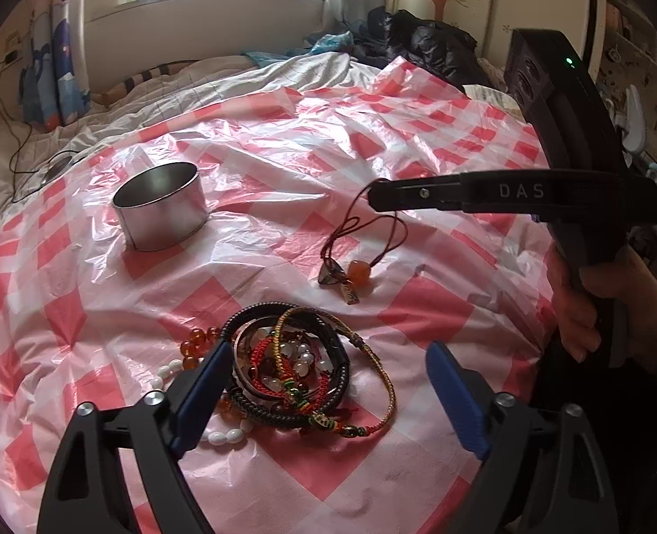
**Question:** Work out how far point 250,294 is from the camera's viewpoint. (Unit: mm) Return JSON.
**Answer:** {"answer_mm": 198}

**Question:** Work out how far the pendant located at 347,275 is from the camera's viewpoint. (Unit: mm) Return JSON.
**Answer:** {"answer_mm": 207}

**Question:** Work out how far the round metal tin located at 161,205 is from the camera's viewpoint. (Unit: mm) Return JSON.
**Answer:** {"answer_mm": 201}

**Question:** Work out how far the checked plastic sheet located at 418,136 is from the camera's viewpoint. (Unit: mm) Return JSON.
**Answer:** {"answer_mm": 439}

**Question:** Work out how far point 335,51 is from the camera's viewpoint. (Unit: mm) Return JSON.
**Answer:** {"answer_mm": 895}

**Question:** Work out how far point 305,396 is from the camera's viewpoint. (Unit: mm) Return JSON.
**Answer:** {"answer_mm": 132}

